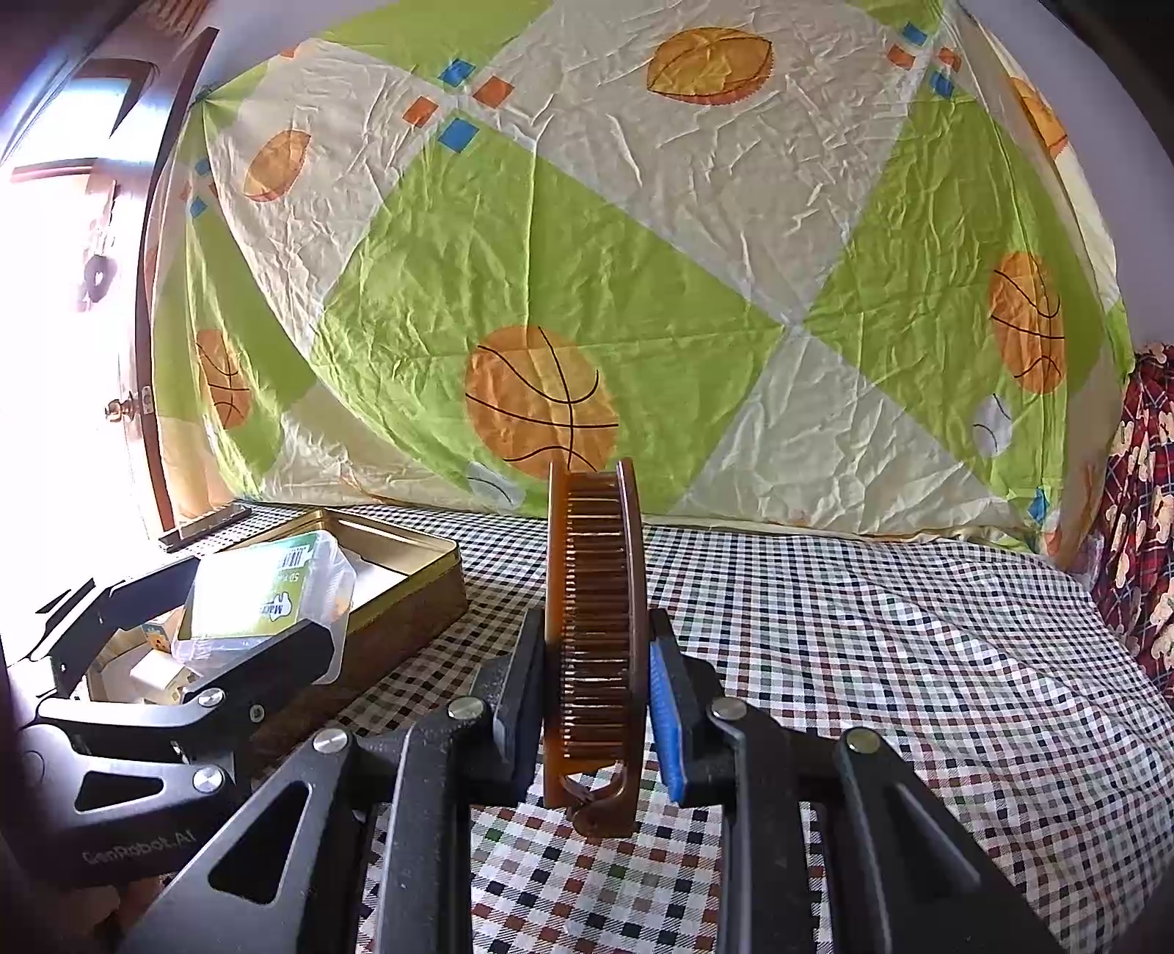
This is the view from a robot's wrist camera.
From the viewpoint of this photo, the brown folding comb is 10.7 centimetres away.
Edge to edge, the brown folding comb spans 2.4 centimetres.
